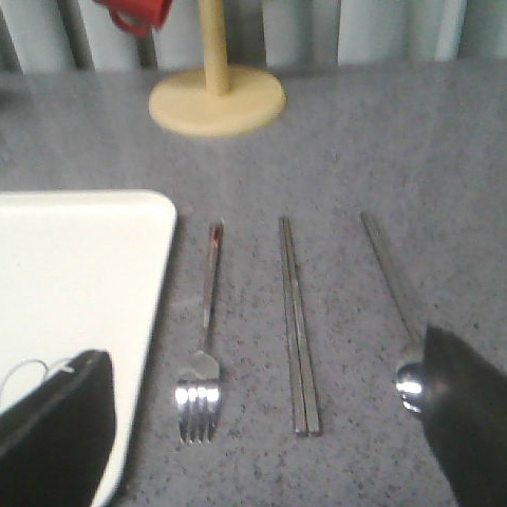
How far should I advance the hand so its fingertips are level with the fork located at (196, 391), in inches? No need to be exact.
It's 6 inches.
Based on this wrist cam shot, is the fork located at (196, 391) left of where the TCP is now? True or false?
True.
